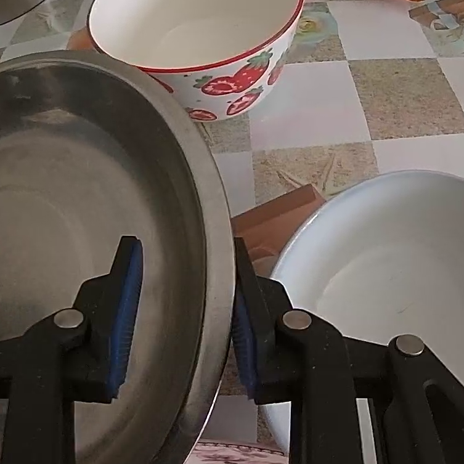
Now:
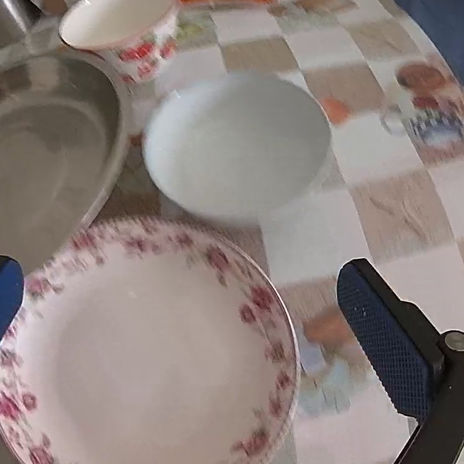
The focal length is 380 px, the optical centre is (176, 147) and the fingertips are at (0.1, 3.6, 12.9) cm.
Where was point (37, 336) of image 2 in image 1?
out of view
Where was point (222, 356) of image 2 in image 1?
out of view
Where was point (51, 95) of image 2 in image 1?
[71, 124]
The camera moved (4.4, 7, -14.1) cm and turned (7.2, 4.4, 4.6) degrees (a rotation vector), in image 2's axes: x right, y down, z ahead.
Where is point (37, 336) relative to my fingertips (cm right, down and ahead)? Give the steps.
Same point in image 1: out of view, so can't triangulate
Depth ≈ 21.1 cm
Right of the camera ≈ -9.0 cm
Down from the camera ≈ 12.2 cm
Offset = (right, down, depth) - fingertips = (-9.0, 12.2, 21.1) - (0.1, 3.6, 12.9) = (-9.1, 8.6, 8.2) cm
Between the fingers? no
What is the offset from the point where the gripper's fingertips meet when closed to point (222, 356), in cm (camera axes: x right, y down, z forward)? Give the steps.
Same point in image 1: out of view, so can't triangulate
Depth ≈ 19.2 cm
Right of the camera ≈ 2.6 cm
Down from the camera ≈ 11.9 cm
Offset = (right, down, depth) - fingertips = (2.6, 11.9, 19.2) - (0.1, 3.6, 12.9) = (2.5, 8.3, 6.3) cm
Between the fingers? no
